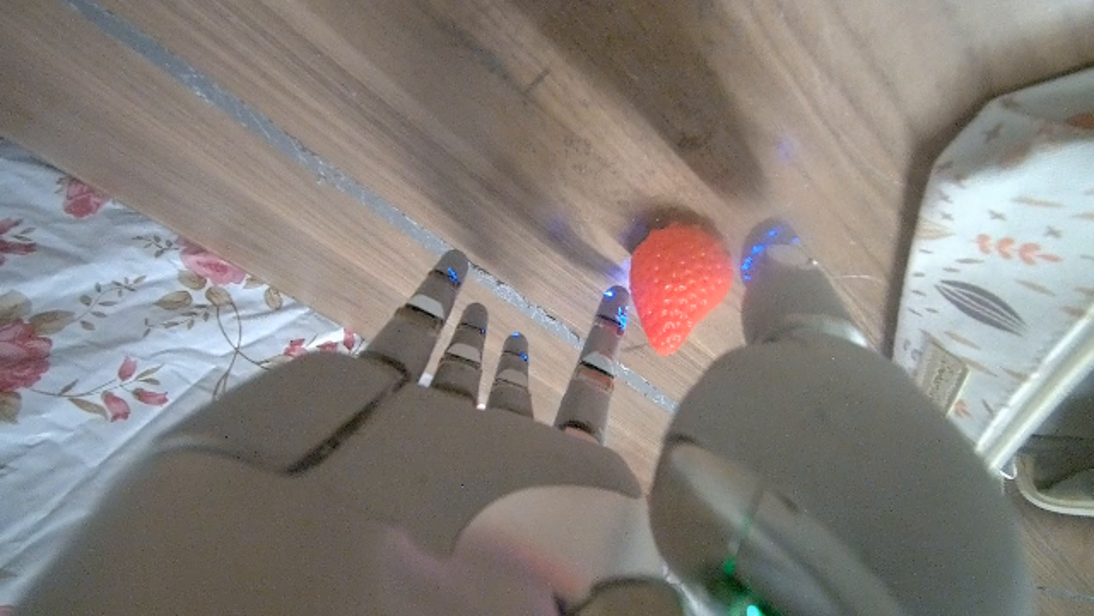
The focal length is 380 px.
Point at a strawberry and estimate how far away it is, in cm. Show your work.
Location: (679, 286)
Edges: (636, 249), (709, 314)
Size in the image = sqrt((709 - 636)^2 + (314 - 249)^2) = 98 px
Actual size: about 3.6 cm
Depth = focal length * actual size / size in the image = 380 * 3.6 / 98 = 14.0 cm
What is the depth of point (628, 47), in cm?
11.5
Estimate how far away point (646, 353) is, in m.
0.256
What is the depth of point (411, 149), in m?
0.178
